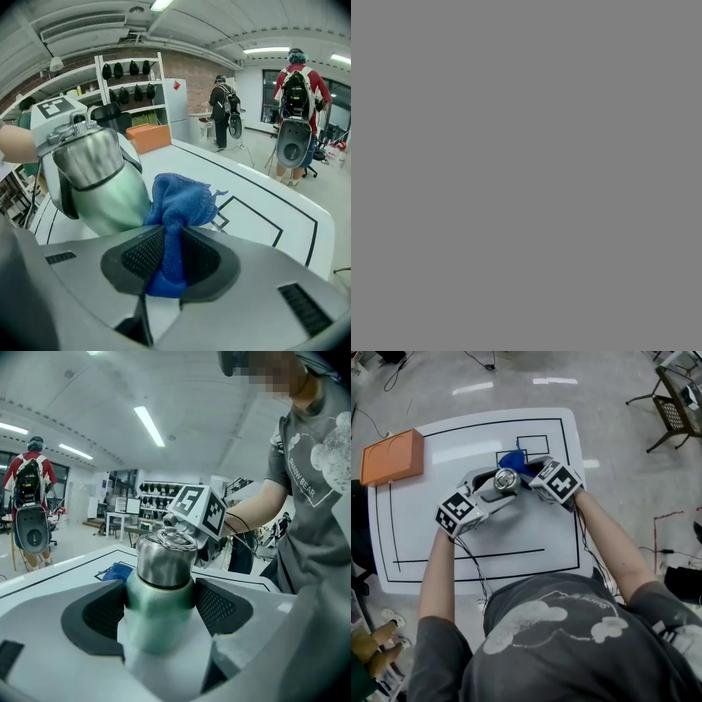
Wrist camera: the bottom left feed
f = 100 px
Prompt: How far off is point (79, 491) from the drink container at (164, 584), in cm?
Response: 546.7 cm

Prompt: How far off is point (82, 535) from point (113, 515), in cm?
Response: 133.7 cm

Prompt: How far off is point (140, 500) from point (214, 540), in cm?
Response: 288.6 cm

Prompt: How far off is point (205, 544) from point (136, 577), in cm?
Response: 10.6 cm

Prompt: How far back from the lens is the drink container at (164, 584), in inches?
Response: 2.6 in

